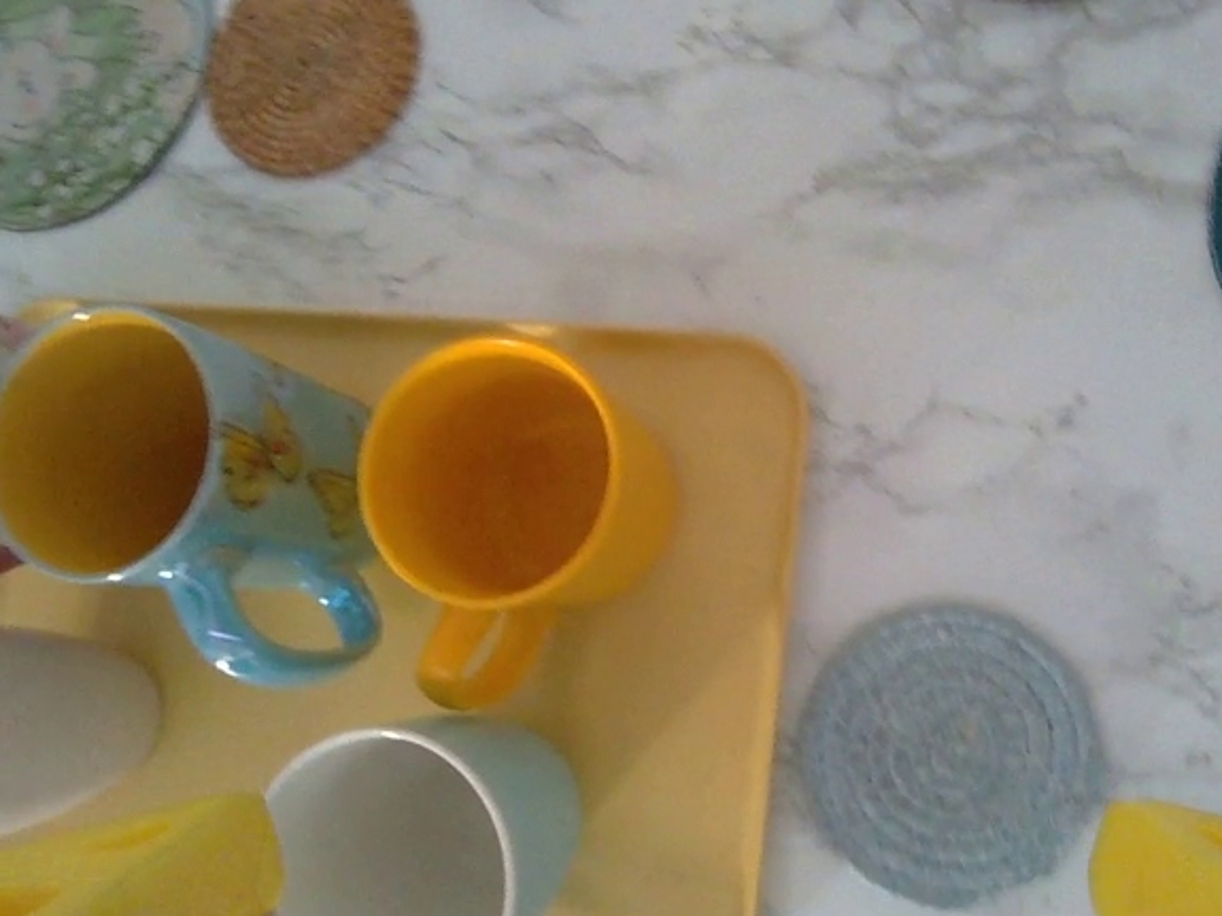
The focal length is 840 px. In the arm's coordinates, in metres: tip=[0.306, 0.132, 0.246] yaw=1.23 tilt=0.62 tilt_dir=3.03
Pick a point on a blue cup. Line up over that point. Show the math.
Blue cup: at (177, 462)
Going straight down, the gripper lands at: (786, 714)
Gap right in the image ≈ -0.233 m
Gap up in the image ≈ 0.096 m
Image right, in the arm's axes = (cos(yaw), sin(yaw)) = (cos(1.23), sin(1.23)) = (0.334, 0.942)
Image up, in the arm's axes = (-sin(yaw), cos(yaw)) = (-0.942, 0.334)
Move = gap right × image right + gap up × image up = -0.233 × (0.334, 0.942) + 0.096 × (-0.942, 0.334) = (-0.168, -0.187) m
Goal = tip + move = (0.306, 0.132) + (-0.168, -0.187) = (0.138, -0.055) m
Distance to move = √((-0.168)² + (-0.187)²) = 0.251 m
Lined up before the move (within 0.02 m)? 0.251 ≥ 0.02, so no
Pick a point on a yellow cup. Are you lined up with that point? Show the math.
Yellow cup: at (517, 494)
Going straight down, the gripper lands at: (786, 714)
Gap right in the image ≈ -0.105 m
Gap up in the image ≈ 0.086 m
Image right, in the arm's axes = (cos(yaw), sin(yaw)) = (cos(1.23), sin(1.23)) = (0.334, 0.942)
Image up, in the arm's axes = (-sin(yaw), cos(yaw)) = (-0.942, 0.334)
Move = gap right × image right + gap up × image up = -0.105 × (0.334, 0.942) + 0.086 × (-0.942, 0.334) = (-0.116, -0.070) m
Goal = tip + move = (0.306, 0.132) + (-0.116, -0.070) = (0.190, 0.062) m
Distance to move = √((-0.116)² + (-0.070)²) = 0.135 m
Lined up (within 0.02 m)? 0.135 ≥ 0.02, so no
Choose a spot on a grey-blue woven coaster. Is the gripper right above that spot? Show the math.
Grey-blue woven coaster: at (951, 759)
Going straight down, the gripper lands at: (786, 714)
Gap right in the image ≈ 0.060 m
Gap up in the image ≈ -0.016 m
Image right, in the arm's axes = (cos(yaw), sin(yaw)) = (cos(1.23), sin(1.23)) = (0.334, 0.942)
Image up, in the arm's axes = (-sin(yaw), cos(yaw)) = (-0.942, 0.334)
Move = gap right × image right + gap up × image up = 0.060 × (0.334, 0.942) + (-0.016) × (-0.942, 0.334) = (0.035, 0.051) m
Goal = tip + move = (0.306, 0.132) + (0.035, 0.051) = (0.341, 0.183) m
Distance to move = √(0.035² + 0.051²) = 0.062 m
Lined up (within 0.02 m)? 0.062 ≥ 0.02, so no
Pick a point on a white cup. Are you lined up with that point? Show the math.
White cup: at (428, 829)
Going straight down, the gripper lands at: (786, 714)
Gap right in the image ≈ -0.130 m
Gap up in the image ≈ -0.042 m
Image right, in the arm's axes = (cos(yaw), sin(yaw)) = (cos(1.23), sin(1.23)) = (0.334, 0.942)
Image up, in the arm's axes = (-sin(yaw), cos(yaw)) = (-0.942, 0.334)
Move = gap right × image right + gap up × image up = -0.130 × (0.334, 0.942) + (-0.042) × (-0.942, 0.334) = (-0.004, -0.136) m
Goal = tip + move = (0.306, 0.132) + (-0.004, -0.136) = (0.302, -0.004) m
Distance to move = √((-0.004)² + (-0.136)²) = 0.136 m
Lined up (within 0.02 m)? 0.136 ≥ 0.02, so no
